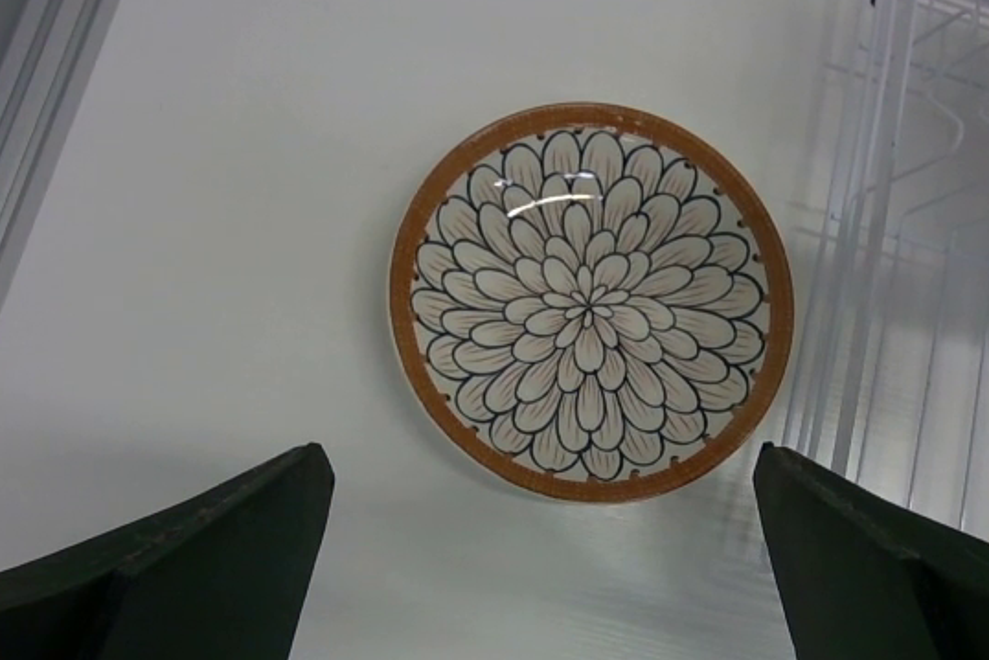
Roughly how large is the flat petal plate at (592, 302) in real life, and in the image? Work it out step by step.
Actual size ≈ 20.7 cm
Edges: (388, 303), (793, 303)
Size in the image = 793 − 388 = 405 px
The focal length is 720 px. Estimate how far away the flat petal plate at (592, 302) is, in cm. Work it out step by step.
Distance = focal length × actual size ÷ size in the image = 720 × 20.7 ÷ 405 = 36.8 cm
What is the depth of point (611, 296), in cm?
38.7
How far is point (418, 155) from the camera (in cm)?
39.2
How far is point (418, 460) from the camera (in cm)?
36.6
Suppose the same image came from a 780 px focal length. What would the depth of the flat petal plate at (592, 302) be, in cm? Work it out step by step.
Distance = focal length × actual size ÷ size in the image = 780 × 20.7 ÷ 405 = 39.9 cm
